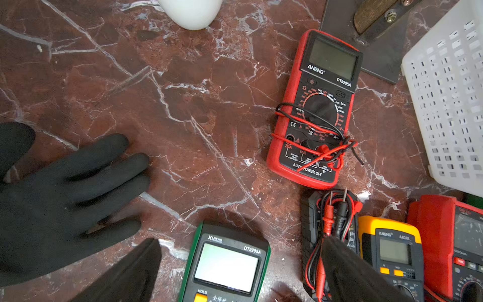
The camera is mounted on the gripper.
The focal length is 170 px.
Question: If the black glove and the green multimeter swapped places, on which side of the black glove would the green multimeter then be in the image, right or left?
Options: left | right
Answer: left

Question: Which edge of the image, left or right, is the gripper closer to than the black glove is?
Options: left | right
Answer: right

